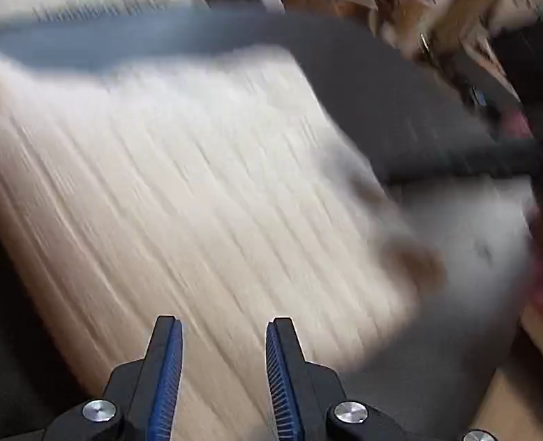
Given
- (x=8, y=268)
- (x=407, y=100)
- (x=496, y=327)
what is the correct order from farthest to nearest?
(x=407, y=100)
(x=496, y=327)
(x=8, y=268)

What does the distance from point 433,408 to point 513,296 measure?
203mm

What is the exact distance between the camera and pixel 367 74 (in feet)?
1.94

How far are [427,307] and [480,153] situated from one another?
163 millimetres

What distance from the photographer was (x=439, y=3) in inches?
76.42

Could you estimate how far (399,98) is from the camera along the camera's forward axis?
58.4 cm

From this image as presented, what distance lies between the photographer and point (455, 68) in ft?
7.97

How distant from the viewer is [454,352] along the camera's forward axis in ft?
1.07

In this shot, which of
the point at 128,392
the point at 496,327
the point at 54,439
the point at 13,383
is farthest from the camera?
the point at 496,327

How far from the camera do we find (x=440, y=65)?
2506 millimetres

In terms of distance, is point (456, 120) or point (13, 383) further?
point (456, 120)

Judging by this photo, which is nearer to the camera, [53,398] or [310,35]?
[53,398]

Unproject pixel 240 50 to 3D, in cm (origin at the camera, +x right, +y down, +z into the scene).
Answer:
(-3.3, -20.0, 48.0)

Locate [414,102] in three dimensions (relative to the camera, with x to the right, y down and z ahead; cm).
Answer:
(21.7, -17.4, 60.3)

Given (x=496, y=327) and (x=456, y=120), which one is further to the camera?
(x=456, y=120)

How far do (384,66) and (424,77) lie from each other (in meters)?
0.11

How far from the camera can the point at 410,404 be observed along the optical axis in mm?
277

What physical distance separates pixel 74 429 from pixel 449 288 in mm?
366

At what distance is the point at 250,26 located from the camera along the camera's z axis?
21.14 inches

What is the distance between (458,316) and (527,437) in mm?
1129

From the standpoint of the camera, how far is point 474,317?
362 mm

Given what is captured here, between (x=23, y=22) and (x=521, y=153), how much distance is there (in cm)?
45.5

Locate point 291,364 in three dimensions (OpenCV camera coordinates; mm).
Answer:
(5, 33, 94)
